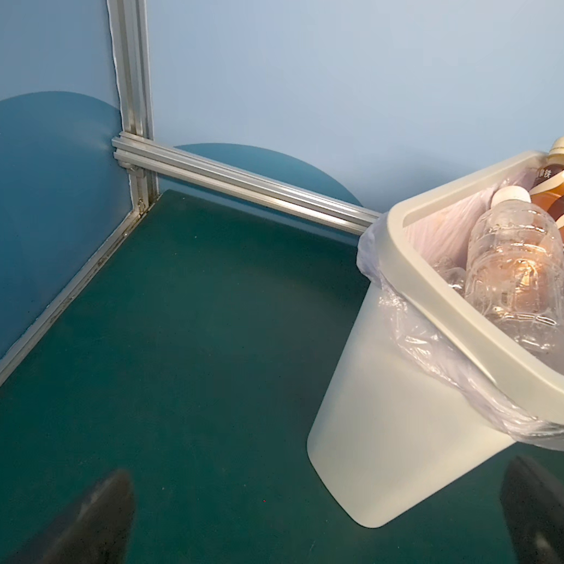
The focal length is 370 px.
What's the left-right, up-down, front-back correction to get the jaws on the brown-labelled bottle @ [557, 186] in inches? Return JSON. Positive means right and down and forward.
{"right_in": 8.2, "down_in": -0.1, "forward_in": 9.2}
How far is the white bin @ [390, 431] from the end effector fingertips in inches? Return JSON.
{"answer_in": 7.1}
